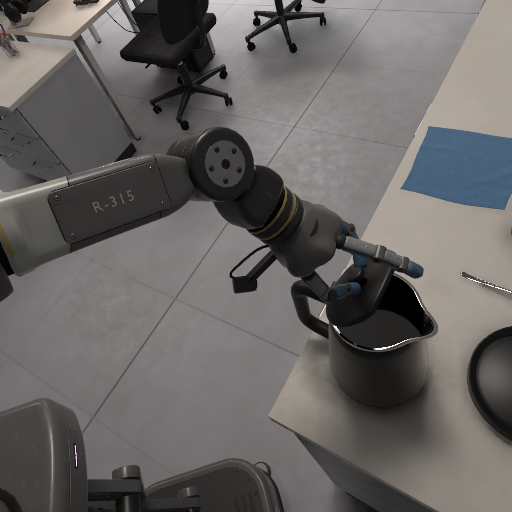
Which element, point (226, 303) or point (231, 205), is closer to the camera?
point (231, 205)

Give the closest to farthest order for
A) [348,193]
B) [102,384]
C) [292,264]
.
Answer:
[292,264] < [102,384] < [348,193]

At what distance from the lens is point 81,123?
7.657 feet

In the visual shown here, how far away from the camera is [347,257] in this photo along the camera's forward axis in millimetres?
1904

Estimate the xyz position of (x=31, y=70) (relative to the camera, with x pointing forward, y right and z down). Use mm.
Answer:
(2144, -1115, -921)

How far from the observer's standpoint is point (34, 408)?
607mm

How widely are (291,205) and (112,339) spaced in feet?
5.749

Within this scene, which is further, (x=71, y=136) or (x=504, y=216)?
(x=71, y=136)

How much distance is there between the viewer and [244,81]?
9.334 feet

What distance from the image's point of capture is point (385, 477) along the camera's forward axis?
62.8cm

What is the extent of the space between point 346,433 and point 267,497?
71.8cm

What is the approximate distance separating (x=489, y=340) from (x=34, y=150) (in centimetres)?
236.7

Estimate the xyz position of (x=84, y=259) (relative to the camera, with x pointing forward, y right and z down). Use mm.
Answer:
(2301, -914, 19)

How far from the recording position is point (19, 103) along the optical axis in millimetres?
2025

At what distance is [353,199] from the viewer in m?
2.075

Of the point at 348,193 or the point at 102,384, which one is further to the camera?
the point at 348,193

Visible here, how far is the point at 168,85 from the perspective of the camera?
304.9 centimetres

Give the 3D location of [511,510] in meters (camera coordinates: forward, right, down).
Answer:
(0.572, 0.338, 0.337)

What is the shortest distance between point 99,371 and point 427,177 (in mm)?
1589

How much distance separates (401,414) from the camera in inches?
26.34

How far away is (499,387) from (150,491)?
1.109m

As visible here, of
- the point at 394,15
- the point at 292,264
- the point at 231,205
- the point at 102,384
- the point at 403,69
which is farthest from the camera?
the point at 394,15

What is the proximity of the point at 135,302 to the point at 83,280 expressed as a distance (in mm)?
364
